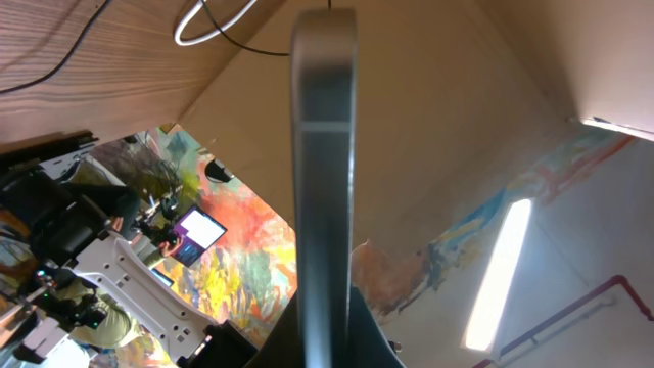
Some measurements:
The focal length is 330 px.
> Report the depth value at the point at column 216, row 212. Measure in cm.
274.0
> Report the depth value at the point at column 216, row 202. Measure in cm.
270.8
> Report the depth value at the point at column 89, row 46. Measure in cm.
38.4
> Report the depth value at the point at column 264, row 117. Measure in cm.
92.3
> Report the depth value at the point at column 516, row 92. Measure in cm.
86.0
